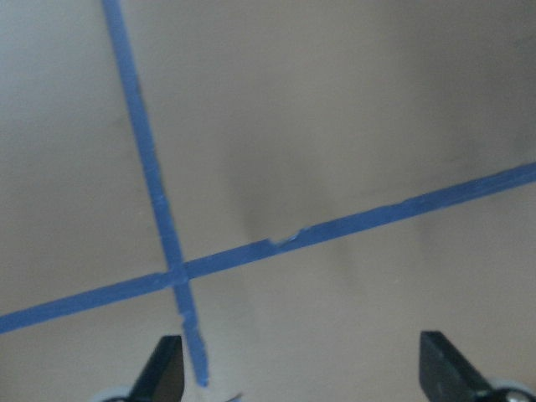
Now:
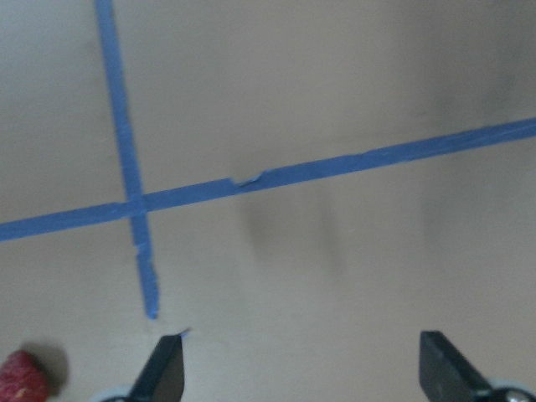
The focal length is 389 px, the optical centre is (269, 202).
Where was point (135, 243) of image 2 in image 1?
[180, 311]
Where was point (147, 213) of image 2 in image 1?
[190, 281]
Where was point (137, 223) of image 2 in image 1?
[180, 291]
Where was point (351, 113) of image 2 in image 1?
[383, 164]
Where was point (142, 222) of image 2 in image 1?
[185, 290]
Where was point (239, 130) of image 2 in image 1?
[273, 191]
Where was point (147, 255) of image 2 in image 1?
[193, 322]
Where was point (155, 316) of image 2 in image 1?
[206, 383]
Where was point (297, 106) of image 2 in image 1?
[329, 162]
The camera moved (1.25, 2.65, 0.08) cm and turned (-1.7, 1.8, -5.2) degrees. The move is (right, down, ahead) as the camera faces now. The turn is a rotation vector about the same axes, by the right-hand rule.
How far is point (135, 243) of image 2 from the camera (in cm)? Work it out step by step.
Same point in image 1: (180, 311)
Lens distortion: small
With the camera's turn undone = (180, 311) rotated by (1.7, -1.8, 5.2) degrees = (159, 290)
Shift in y = 290 - 243 = 47 px
Pixels from centre = 290 - 202 = 88 px
Depth = (focal length × move down - pixels from centre × move ahead) / shift = (389 × 2.65 - 88 × 0.08) / 47 = (1030.85 - 7.04) / 47 = 1023.81 / 47 = 21.8 cm
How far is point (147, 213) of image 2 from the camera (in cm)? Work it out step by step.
Same point in image 1: (190, 281)
Lens distortion: small
With the camera's turn undone = (190, 281) rotated by (1.7, -1.8, 5.2) degrees = (171, 262)
Shift in y = 262 - 213 = 49 px
Pixels from centre = 262 - 202 = 60 px
Depth = (focal length × move down - pixels from centre × move ahead) / shift = (389 × 2.65 - 60 × 0.08) / 49 = (1030.85 - 4.8) / 49 = 1026.05 / 49 = 20.9 cm
